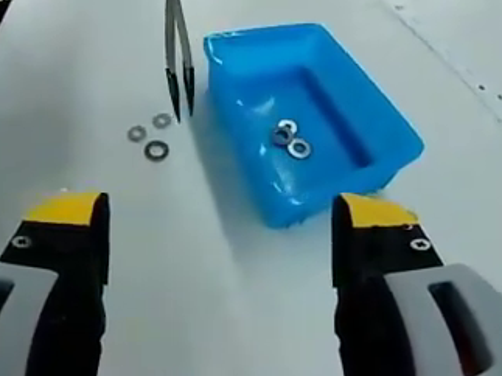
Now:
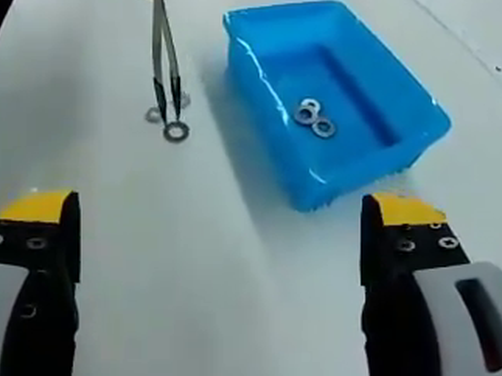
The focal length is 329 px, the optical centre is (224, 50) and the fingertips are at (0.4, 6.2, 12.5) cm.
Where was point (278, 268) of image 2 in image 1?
[252, 284]
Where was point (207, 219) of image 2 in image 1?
[184, 235]
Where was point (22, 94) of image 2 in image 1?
[13, 111]
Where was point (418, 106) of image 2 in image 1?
[393, 129]
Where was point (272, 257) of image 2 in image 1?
[246, 274]
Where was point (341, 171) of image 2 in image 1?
[315, 191]
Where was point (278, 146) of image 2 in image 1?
[254, 167]
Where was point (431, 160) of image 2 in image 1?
[406, 180]
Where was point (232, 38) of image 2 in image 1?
[212, 61]
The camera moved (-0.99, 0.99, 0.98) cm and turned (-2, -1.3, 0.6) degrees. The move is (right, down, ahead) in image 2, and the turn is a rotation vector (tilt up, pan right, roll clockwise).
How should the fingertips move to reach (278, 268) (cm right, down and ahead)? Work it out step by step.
Same point in image 1: (252, 284)
Lens distortion: too large to triangulate
Estimated depth ≈ 16.3 cm
Right of the camera ≈ 3.2 cm
Down from the camera ≈ 13.0 cm
From the fingertips = (right, down, depth) − fingertips = (3.2, 13.0, 16.3) − (0.4, 6.2, 12.5) = (2.8, 6.8, 3.8) cm
Is that point where the fingertips would close? no
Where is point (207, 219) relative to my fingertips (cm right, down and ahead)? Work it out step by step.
Same point in image 1: (184, 235)
Lens distortion: too large to triangulate
Estimated depth ≈ 18.7 cm
Right of the camera ≈ -1.1 cm
Down from the camera ≈ 10.7 cm
From the fingertips = (right, down, depth) − fingertips = (-1.1, 10.7, 18.7) − (0.4, 6.2, 12.5) = (-1.5, 4.5, 6.2) cm
Is that point where the fingertips would close? no
